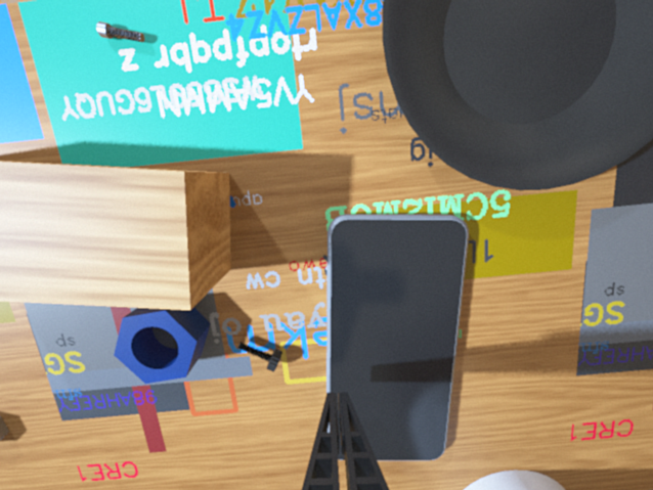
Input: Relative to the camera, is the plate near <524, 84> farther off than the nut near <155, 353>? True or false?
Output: False.
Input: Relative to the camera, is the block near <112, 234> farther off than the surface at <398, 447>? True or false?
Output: False.
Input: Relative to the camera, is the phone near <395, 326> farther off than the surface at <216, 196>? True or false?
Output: True.
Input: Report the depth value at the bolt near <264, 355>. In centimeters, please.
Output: 17.7
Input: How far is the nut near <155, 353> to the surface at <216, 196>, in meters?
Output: 0.099
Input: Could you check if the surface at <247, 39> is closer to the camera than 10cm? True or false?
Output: False.
